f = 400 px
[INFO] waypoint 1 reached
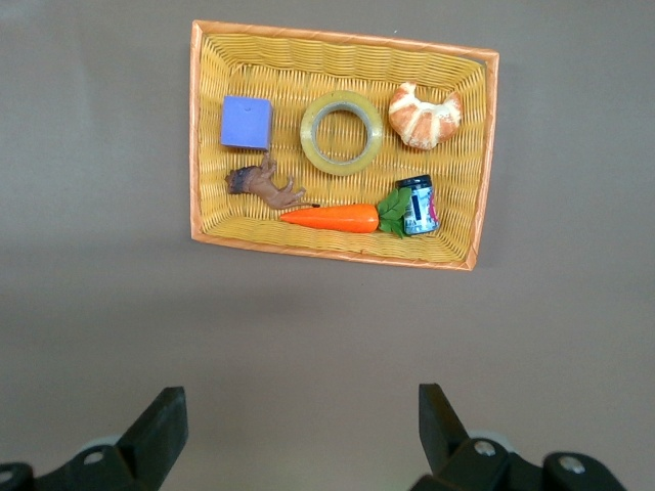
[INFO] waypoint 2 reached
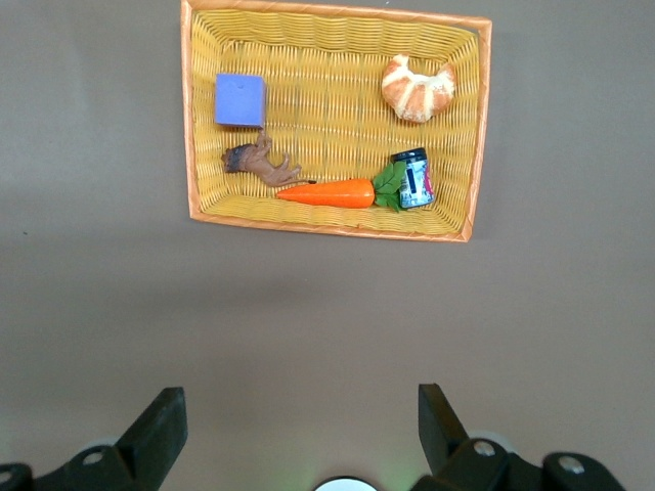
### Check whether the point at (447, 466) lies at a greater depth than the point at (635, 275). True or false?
False.

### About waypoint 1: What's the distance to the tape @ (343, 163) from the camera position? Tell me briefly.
Approximately 0.565m.

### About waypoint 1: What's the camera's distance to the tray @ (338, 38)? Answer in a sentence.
The camera is 0.495m from the tray @ (338, 38).

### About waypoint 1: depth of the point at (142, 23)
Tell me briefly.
Around 0.560m.

